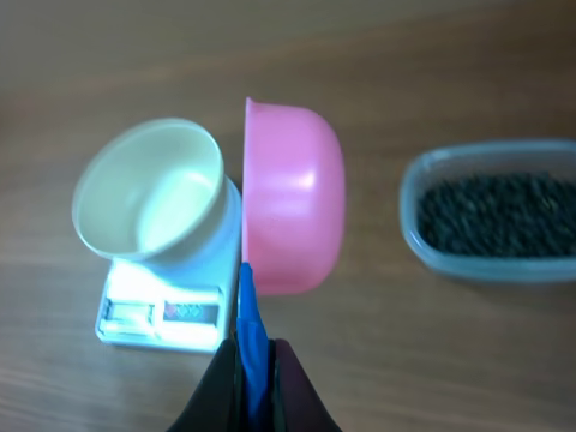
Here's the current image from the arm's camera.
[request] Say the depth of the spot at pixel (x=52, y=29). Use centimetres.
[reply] Estimated at 61.7 cm.
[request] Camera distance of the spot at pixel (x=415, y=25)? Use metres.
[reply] The spot at pixel (x=415, y=25) sits about 0.557 m away.
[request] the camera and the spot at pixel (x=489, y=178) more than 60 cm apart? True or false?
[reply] false
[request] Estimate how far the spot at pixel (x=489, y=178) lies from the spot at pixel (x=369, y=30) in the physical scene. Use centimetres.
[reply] Around 32.4 cm.
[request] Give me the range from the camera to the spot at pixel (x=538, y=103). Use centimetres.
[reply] 45.2 cm, roughly.
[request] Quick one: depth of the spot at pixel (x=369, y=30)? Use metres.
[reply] About 0.575 m.
